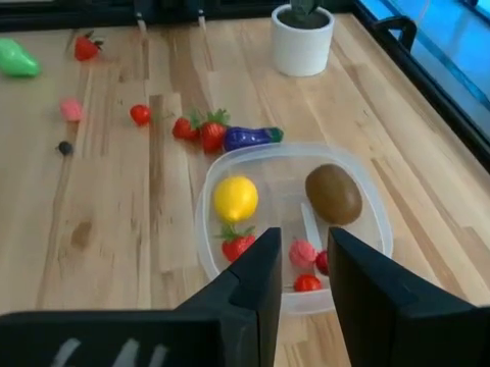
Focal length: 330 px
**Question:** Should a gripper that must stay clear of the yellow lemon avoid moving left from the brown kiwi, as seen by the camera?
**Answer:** yes

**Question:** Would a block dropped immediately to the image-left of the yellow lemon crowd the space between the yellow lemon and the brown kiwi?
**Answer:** no

